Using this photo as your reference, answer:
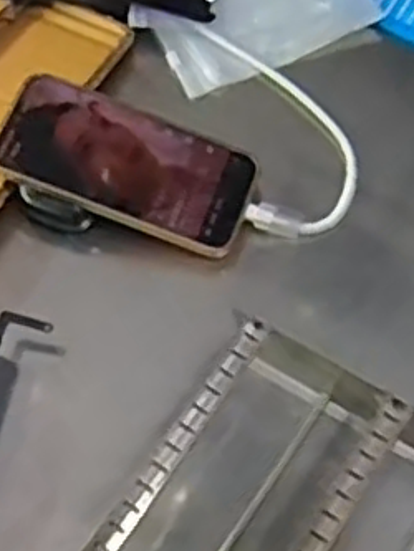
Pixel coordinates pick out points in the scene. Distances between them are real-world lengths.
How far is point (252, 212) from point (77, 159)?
0.11 m

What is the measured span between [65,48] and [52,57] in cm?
1.1

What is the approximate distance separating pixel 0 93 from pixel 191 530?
0.31 m

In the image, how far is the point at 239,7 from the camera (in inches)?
27.60

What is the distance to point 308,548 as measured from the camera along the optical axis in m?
0.46

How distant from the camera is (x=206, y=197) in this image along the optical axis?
0.60 meters

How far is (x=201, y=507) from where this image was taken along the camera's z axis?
553mm

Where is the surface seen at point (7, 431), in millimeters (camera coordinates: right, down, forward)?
(-115, 91, 561)

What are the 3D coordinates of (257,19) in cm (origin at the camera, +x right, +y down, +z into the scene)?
(3.7, -18.2, 69.6)

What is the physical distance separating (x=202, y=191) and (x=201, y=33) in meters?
0.14

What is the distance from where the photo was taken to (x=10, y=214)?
636 mm

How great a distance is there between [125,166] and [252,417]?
0.18m

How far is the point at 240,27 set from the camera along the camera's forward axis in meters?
0.70

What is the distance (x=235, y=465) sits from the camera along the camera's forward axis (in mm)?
556

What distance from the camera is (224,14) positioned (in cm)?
70.0

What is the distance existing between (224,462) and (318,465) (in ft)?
0.19

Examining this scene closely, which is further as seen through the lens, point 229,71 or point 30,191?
point 229,71

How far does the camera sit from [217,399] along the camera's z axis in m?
0.50

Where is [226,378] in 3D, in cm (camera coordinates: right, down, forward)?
(1.0, 5.4, 50.5)
